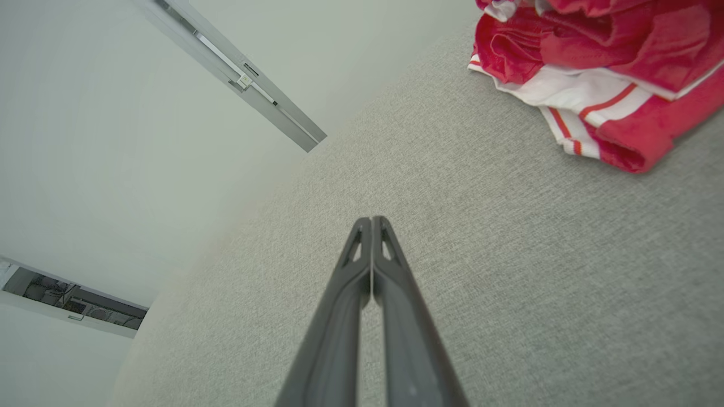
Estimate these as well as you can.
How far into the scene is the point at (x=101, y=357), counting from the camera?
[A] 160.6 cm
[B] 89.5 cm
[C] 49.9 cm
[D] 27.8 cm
[B] 89.5 cm
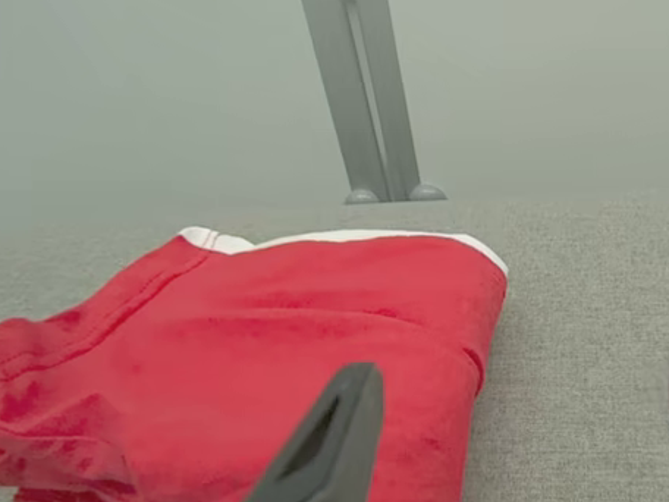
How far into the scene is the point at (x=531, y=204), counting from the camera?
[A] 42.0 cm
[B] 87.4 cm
[A] 42.0 cm
